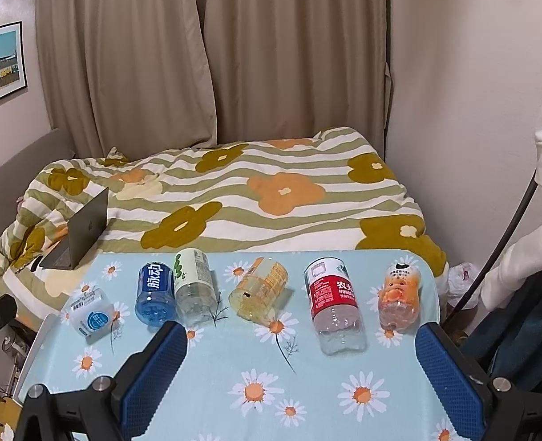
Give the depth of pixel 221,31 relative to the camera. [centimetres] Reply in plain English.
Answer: The camera sees pixel 221,31 at a depth of 118.5 centimetres.
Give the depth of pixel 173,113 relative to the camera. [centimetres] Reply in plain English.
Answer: The camera sees pixel 173,113 at a depth of 144.2 centimetres.
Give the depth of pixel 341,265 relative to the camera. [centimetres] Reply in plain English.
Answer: The camera sees pixel 341,265 at a depth of 38.4 centimetres.
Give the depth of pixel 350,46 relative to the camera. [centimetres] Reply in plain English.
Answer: The camera sees pixel 350,46 at a depth of 127.6 centimetres.
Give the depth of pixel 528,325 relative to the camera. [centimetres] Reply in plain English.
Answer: The camera sees pixel 528,325 at a depth of 17.5 centimetres.
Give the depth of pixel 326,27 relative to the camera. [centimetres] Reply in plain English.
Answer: The camera sees pixel 326,27 at a depth of 121.0 centimetres.
